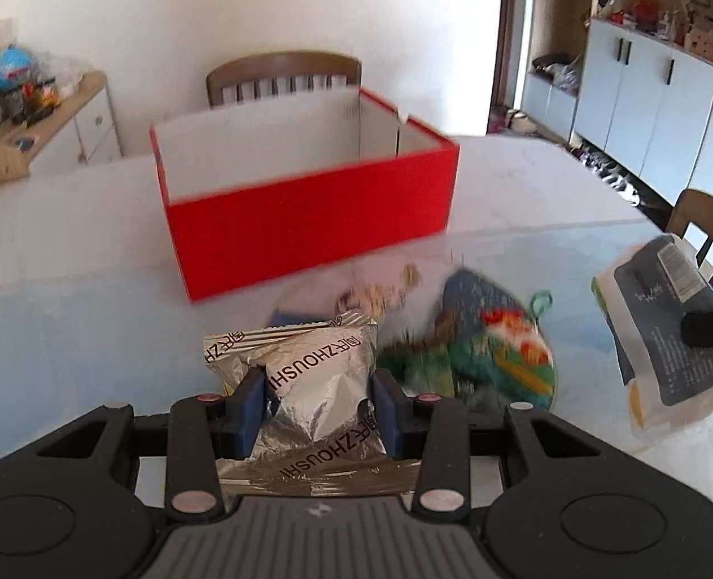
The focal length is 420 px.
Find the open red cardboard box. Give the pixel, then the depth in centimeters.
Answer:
[311,205], 35.2 centimeters

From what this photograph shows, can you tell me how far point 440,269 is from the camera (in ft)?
1.367

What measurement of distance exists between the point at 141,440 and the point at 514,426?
8.6 centimetres

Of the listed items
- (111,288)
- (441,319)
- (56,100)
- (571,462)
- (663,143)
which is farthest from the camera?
(663,143)

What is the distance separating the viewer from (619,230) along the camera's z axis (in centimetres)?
49.1

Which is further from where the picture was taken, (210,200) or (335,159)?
(335,159)

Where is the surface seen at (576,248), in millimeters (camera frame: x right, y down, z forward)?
(264, -46, 455)

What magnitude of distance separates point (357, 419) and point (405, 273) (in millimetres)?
285

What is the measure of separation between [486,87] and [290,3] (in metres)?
0.741

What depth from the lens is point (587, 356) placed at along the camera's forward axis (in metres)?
0.334

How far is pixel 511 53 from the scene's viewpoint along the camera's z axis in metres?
2.739

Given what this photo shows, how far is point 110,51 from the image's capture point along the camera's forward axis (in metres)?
0.953

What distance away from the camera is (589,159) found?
228.8 cm

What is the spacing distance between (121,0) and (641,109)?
8.069 ft

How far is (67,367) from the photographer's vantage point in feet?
0.988

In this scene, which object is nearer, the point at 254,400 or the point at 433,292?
the point at 254,400

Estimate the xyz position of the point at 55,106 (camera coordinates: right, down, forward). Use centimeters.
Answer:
(-77.9, -47.8, 81.9)

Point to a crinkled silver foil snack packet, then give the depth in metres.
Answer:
(309, 391), 0.138 metres

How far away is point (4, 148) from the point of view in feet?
1.762
